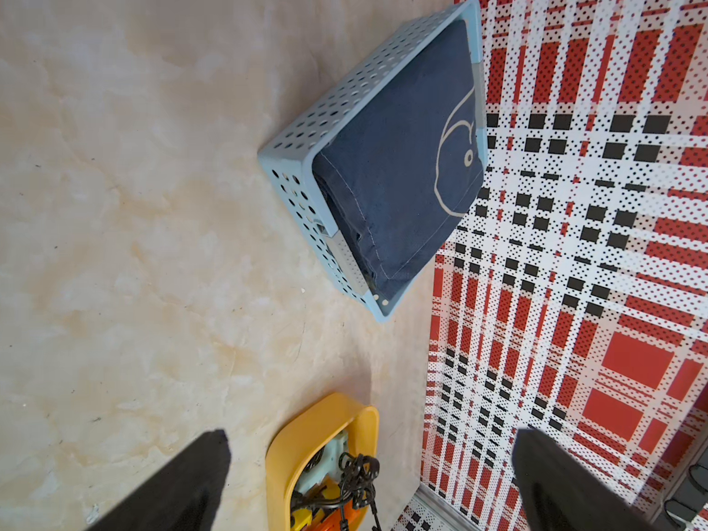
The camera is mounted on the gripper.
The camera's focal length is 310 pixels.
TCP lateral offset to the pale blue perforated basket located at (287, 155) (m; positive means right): -0.064
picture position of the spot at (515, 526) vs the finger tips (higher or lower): lower
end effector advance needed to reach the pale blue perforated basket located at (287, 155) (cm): 19.0
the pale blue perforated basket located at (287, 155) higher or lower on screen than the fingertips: higher
